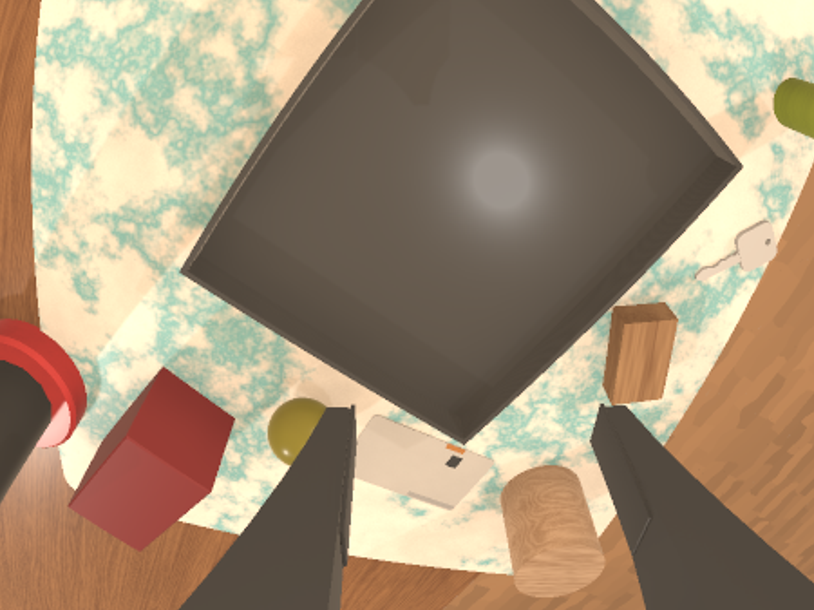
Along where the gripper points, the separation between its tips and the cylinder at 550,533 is 106 millimeters.
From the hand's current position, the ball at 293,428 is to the left.
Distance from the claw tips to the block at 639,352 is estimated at 194 millimeters.
